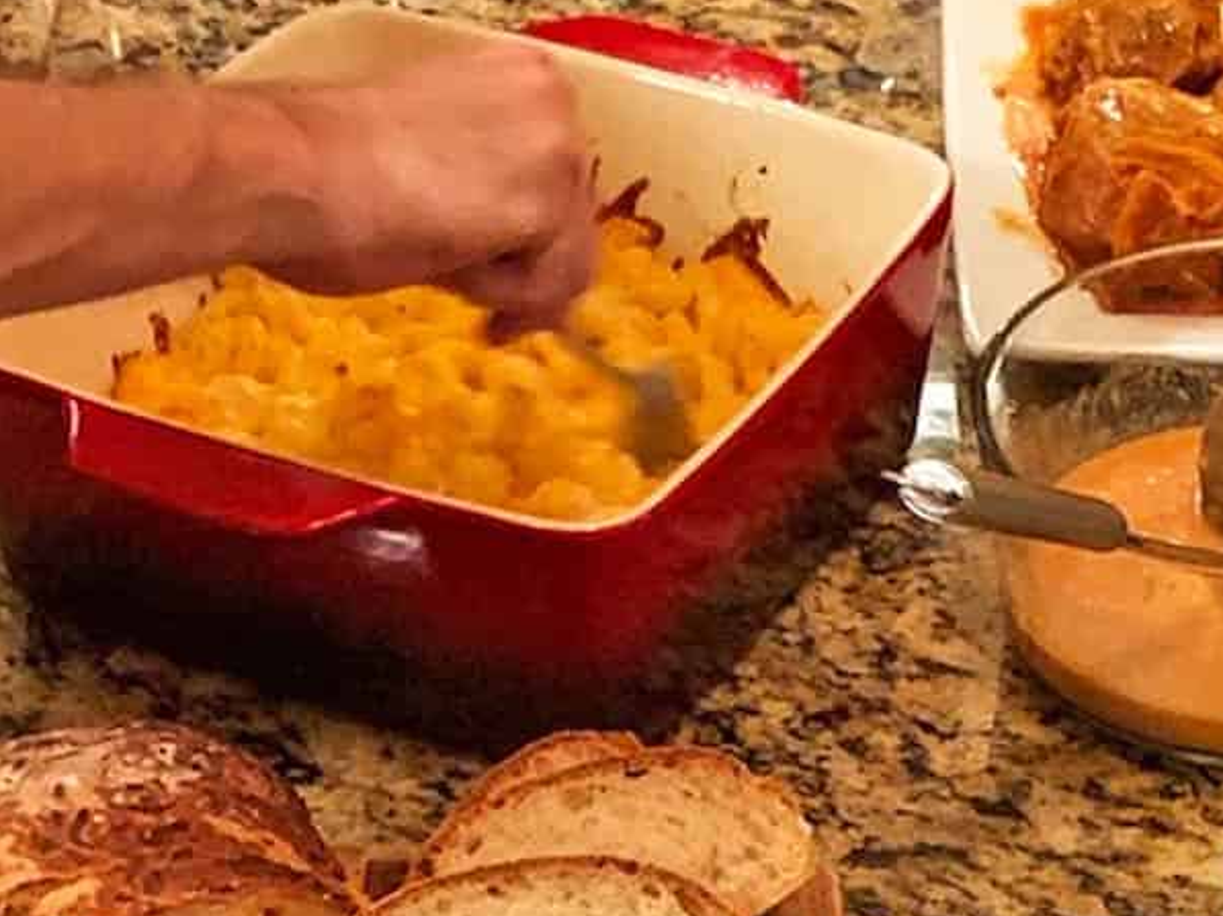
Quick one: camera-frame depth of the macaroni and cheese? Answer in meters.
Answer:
1.58 metres
